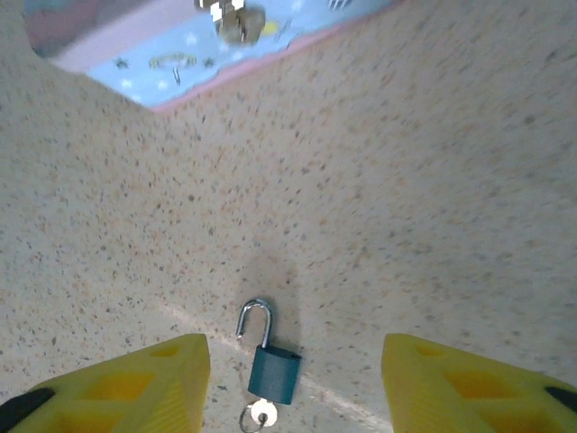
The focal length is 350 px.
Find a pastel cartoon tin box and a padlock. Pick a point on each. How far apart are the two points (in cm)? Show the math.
Pastel cartoon tin box: at (159, 51), depth ≈ 16.5 cm
Padlock: at (275, 365), depth ≈ 18.0 cm
Difference in the image plane ≈ 16.3 cm
Depth difference = 18.0 - 16.5 = 1.5 cm
Total distance = √(difference in the image plane² + depth difference²) = √(16.3² + 1.5²) = 16.4 cm
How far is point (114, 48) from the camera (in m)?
0.15
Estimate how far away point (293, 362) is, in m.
0.18
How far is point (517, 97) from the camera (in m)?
0.17
